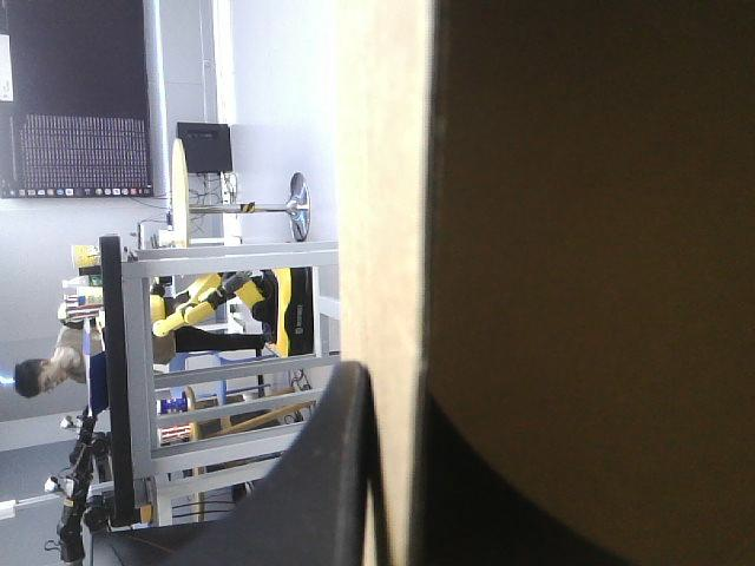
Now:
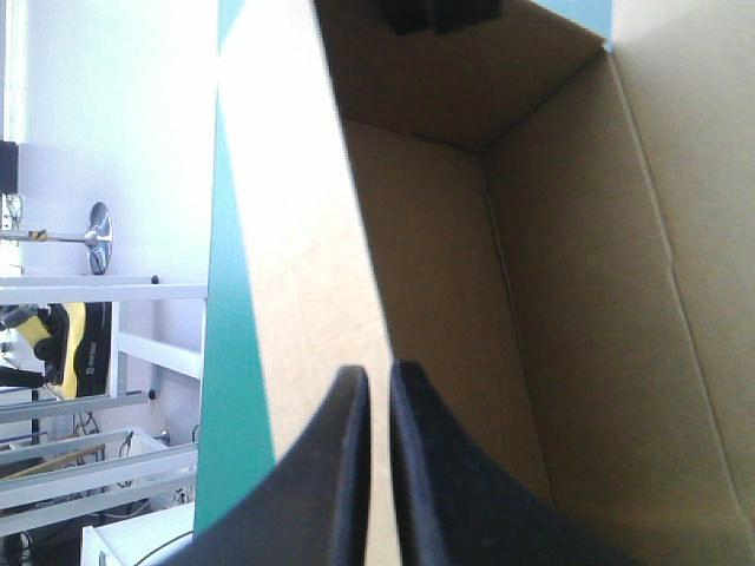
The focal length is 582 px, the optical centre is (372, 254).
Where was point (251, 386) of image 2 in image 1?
hidden
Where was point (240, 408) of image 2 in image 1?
hidden
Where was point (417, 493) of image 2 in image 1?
on the gripper
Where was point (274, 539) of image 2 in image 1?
on the gripper
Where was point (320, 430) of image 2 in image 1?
on the gripper
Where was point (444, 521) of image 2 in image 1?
on the gripper
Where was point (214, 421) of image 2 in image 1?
hidden
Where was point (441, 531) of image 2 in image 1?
on the gripper
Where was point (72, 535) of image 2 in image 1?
hidden
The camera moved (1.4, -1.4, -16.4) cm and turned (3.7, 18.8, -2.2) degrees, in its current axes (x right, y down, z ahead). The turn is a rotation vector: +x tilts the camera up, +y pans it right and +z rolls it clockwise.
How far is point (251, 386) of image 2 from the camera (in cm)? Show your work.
Same point in image 1: hidden, so can't triangulate
Depth ~ 60.8 cm
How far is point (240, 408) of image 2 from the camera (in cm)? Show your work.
Same point in image 1: hidden, so can't triangulate
Depth ~ 62.5 cm
